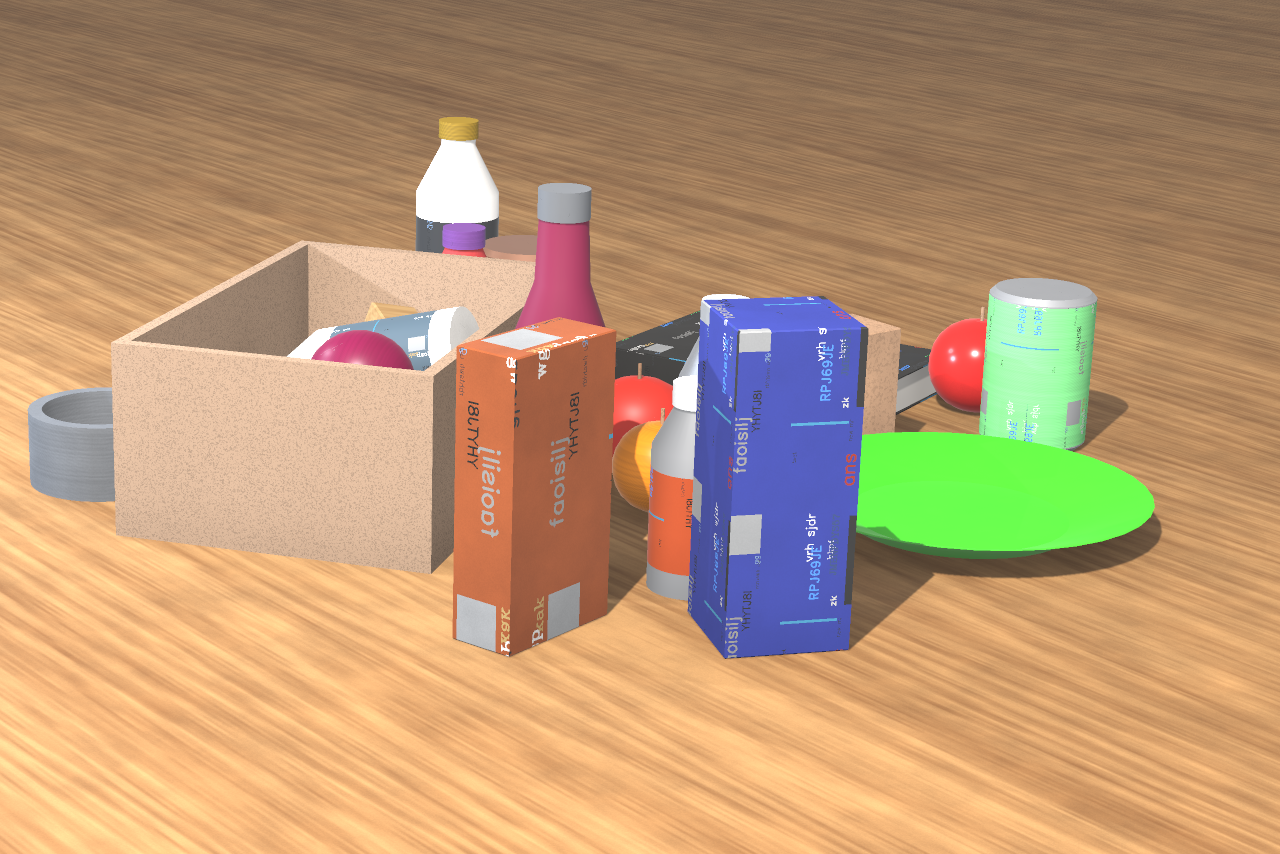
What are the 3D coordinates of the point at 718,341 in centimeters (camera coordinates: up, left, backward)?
(4.6, -4.2, -134.3)

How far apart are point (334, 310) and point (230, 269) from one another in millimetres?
453

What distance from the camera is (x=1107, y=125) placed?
3.069 m

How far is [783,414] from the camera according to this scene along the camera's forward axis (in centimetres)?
132.6

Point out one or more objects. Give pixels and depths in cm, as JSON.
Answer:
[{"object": "plate", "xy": [990, 496], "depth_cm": 163.4}]

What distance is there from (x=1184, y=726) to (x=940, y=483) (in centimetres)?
39.2

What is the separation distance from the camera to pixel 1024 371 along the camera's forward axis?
172.2 centimetres

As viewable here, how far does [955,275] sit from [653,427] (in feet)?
2.464

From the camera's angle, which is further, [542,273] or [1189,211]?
[1189,211]

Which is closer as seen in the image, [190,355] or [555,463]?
[555,463]

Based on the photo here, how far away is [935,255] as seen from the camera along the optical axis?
233.7 centimetres

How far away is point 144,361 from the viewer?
147.9 centimetres

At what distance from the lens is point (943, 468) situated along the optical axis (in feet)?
5.493

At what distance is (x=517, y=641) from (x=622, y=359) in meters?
0.544

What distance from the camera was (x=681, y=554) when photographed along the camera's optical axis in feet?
4.709

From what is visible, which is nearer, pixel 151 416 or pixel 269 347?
pixel 151 416

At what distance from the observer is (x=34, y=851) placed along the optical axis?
1.112m

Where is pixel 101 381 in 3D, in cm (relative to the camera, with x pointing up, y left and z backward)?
(3.3, 39.3, -183.5)
